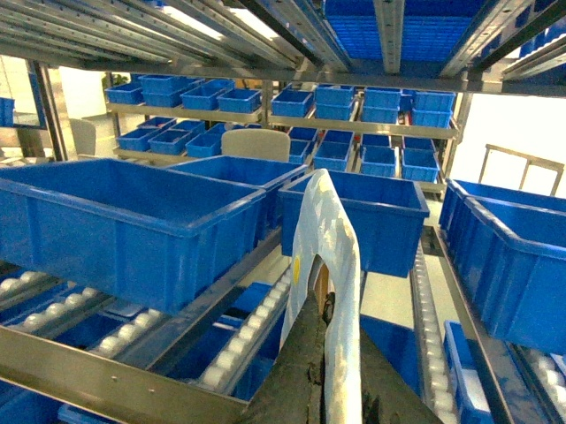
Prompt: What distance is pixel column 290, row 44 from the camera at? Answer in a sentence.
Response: Pixel column 290, row 44 sits 96 centimeters from the camera.

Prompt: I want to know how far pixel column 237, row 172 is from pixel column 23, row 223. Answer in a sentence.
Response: The distance from pixel column 237, row 172 to pixel column 23, row 223 is 75 centimeters.

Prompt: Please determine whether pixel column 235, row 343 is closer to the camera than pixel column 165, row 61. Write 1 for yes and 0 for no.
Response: 1

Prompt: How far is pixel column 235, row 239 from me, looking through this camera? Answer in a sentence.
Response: In this image, the depth of pixel column 235, row 239 is roughly 74 centimeters.

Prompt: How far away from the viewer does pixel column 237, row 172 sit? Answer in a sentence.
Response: Pixel column 237, row 172 is at a depth of 130 centimeters.

